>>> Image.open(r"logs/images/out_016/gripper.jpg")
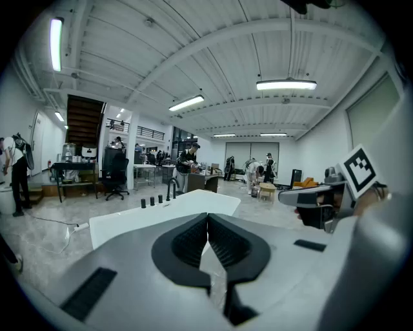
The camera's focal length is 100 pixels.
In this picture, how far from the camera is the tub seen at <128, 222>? The distance between the lens and the tub seen at <128, 222> is 0.59m.
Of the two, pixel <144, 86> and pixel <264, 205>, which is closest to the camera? Between pixel <144, 86> and pixel <264, 205>, the one more in the foreground is pixel <144, 86>.
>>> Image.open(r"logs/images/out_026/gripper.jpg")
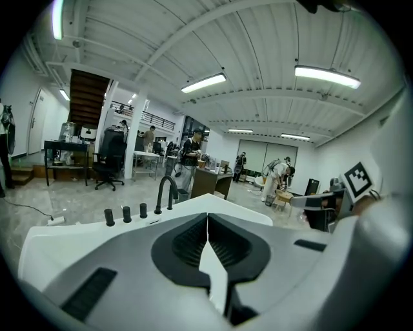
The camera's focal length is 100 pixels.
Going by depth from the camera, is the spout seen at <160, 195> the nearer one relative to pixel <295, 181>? Yep
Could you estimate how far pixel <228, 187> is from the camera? The distance from the camera to pixel <228, 187> is 2.23m.
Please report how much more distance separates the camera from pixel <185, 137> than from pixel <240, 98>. Along the viewing axis, pixel <185, 137> lies beyond pixel <240, 98> by 3.19m.
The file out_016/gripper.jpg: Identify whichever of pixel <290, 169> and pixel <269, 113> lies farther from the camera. Given pixel <290, 169> and pixel <269, 113>, the farther one from the lens is pixel <290, 169>.
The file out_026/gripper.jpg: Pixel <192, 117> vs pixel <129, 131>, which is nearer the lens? When pixel <192, 117> and pixel <129, 131> are compared by distance to the camera, the closer is pixel <129, 131>.
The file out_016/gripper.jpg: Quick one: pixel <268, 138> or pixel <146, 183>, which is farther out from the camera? Checking pixel <146, 183> against pixel <268, 138>, the farther from the camera turns out to be pixel <268, 138>.
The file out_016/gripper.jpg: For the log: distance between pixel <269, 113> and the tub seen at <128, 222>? A straight line from pixel <269, 113> to the tub seen at <128, 222> would be 4.30m long.
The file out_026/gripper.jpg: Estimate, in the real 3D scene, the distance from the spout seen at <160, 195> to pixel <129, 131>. distance from the spout seen at <160, 195> to pixel <129, 131> is roughly 2.76m
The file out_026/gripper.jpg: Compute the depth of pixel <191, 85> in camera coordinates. From where the picture was taken, pixel <191, 85> is about 1.90m away.
